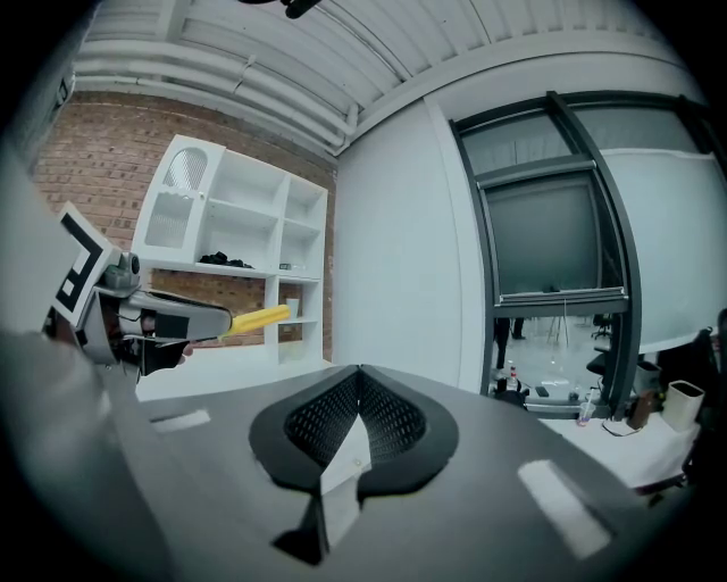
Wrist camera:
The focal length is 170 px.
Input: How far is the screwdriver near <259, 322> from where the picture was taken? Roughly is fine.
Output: 18 centimetres
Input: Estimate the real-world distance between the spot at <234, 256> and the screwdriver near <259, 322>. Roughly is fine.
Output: 100 centimetres
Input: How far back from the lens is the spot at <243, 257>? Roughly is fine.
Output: 94 centimetres
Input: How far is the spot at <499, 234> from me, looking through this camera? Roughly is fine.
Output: 91 centimetres
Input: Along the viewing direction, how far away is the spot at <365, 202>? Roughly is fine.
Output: 131 centimetres
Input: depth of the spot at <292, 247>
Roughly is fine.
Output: 118 centimetres
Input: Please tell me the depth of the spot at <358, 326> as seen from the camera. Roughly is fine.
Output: 127 centimetres
